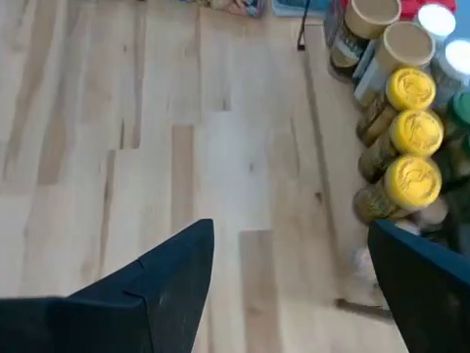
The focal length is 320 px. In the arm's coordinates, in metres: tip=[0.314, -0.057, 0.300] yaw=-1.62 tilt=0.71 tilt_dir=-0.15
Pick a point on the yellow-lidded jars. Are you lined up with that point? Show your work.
Yellow-lidded jars: pixel (411, 132)
Spot straight below the gripper: (250, 275)
Gap right in the image ≈ 0.148 m
Gap up in the image ≈ 0.126 m
Image right, in the arm's axes = (cos(yaw), sin(yaw)) = (cos(-1.62), sin(-1.62)) = (-0.049, -0.999)
Image up, in the arm's axes = (-sin(yaw), cos(yaw)) = (0.999, -0.049)
Move = gap right × image right + gap up × image up = 0.148 × (-0.049, -0.999) + 0.126 × (0.999, -0.049) = (0.119, -0.154) m
Target = tip + move = (0.314, -0.057) + (0.119, -0.154) = (0.433, -0.211) m
Length of the move = √(0.119² + (-0.154)²) = 0.195 m
Lined up (within 0.02 m)? 0.195 ≥ 0.02, so no
